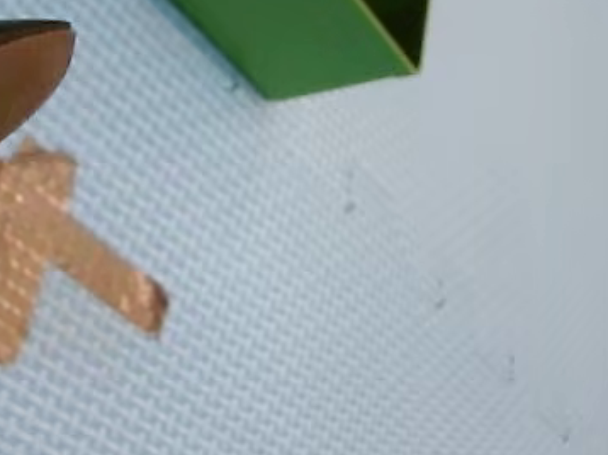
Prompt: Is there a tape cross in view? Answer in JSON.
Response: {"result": true}

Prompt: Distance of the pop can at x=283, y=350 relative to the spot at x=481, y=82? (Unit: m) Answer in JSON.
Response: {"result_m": null}

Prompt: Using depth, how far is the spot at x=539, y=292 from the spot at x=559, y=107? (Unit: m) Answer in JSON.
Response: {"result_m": 0.094}

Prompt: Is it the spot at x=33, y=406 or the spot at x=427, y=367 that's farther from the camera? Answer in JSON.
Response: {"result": "spot at x=427, y=367"}

